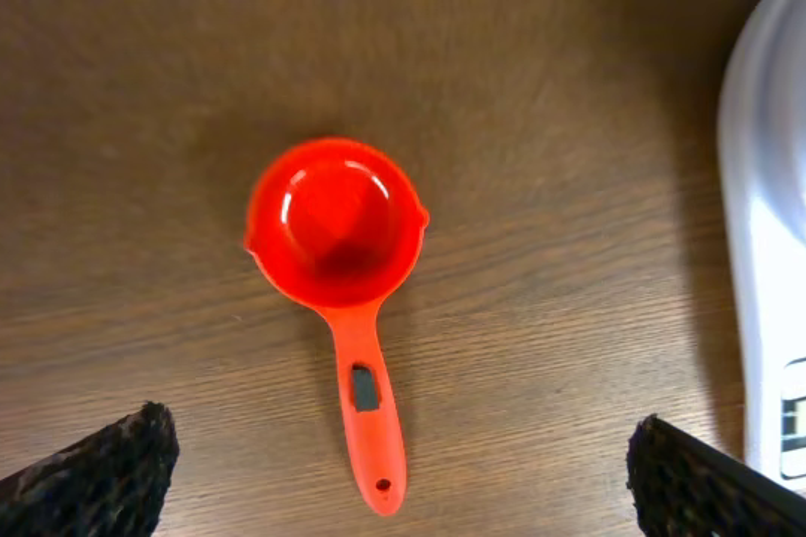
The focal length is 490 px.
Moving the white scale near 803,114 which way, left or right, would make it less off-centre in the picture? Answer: left
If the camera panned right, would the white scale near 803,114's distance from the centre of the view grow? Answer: no
